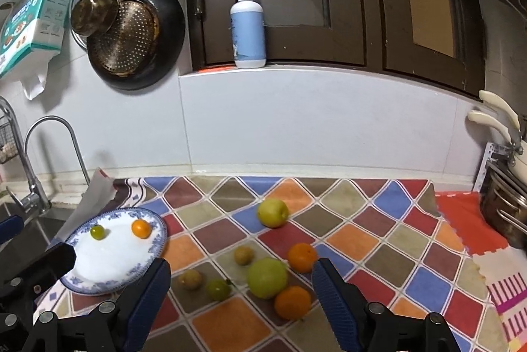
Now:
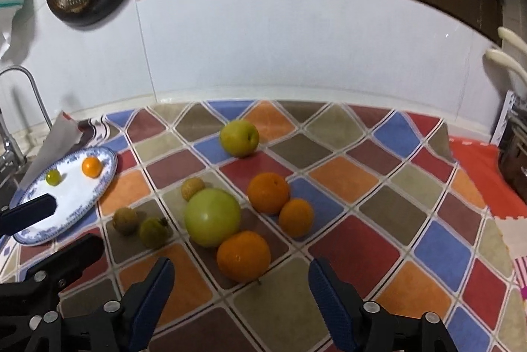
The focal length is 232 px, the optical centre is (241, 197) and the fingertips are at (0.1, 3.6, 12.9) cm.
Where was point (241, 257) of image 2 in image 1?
[290, 303]
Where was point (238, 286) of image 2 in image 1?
[288, 323]
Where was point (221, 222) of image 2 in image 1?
[276, 281]
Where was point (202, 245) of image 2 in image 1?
[261, 297]
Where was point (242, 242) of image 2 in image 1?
[291, 294]
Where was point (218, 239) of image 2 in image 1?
[273, 293]
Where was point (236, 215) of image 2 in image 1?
[285, 276]
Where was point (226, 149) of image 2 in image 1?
[262, 222]
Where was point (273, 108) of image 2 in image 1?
[296, 185]
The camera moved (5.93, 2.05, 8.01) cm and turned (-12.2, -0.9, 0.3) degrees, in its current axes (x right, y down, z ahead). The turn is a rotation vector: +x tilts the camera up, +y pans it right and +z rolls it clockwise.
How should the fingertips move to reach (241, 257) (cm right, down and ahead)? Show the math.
Match in image 1: (290, 303)
Lens distortion: too large to triangulate
Estimated depth ≈ 15.8 cm
Right of the camera = (x - centre x) · depth / focal length = (241 - 241) · 15.8 / 232 = 0.0 cm
Down from the camera = (y - centre y) · depth / focal length = (257 - 197) · 15.8 / 232 = 4.1 cm
From the fingertips = (right, down, depth) - fingertips = (0.0, 4.1, 15.8) - (0.1, 3.6, 12.9) = (-0.1, 0.5, 2.9) cm
Between the fingers? no
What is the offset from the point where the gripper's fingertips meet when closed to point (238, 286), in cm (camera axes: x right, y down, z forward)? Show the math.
Match in image 1: (288, 323)
Lens distortion: too large to triangulate
Estimated depth ≈ 17.4 cm
Right of the camera ≈ -0.2 cm
Down from the camera ≈ 7.0 cm
From the fingertips = (right, down, depth) - fingertips = (-0.2, 7.0, 17.4) - (0.1, 3.6, 12.9) = (-0.3, 3.4, 4.5) cm
Between the fingers? no
